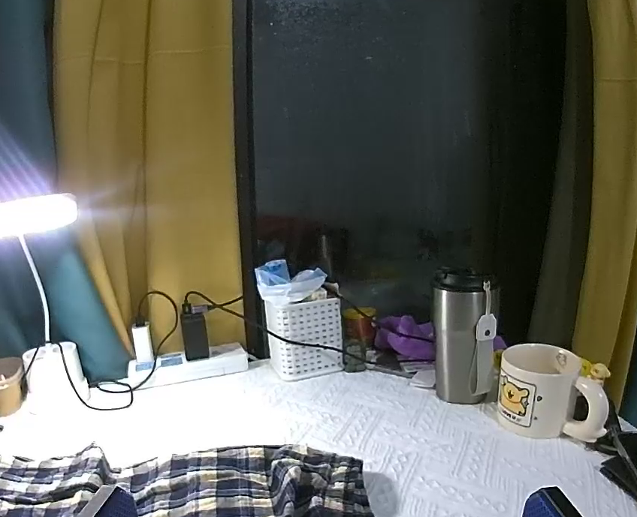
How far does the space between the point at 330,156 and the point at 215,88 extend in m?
0.23

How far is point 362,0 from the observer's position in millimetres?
723

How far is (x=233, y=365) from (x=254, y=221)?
0.22 meters

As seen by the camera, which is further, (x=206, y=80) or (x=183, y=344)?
(x=183, y=344)

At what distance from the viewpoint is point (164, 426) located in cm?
52.8

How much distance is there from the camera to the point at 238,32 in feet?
1.97

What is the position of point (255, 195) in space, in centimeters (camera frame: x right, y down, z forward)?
(-9.6, -9.8, 70.1)

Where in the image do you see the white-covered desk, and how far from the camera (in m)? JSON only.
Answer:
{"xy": [485, 491], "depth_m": 0.366}

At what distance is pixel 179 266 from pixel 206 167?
0.508 ft

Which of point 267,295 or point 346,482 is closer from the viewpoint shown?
point 346,482

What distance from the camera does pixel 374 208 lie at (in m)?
0.78

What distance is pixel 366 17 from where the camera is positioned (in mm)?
730

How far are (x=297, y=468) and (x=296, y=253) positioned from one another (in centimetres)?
42.9

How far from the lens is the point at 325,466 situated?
38.8 cm

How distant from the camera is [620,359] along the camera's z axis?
28.22 inches

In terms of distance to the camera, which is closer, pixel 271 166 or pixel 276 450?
pixel 276 450

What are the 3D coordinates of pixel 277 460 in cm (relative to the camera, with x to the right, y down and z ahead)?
(-3.9, 18.4, 39.4)

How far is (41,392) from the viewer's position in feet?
1.92
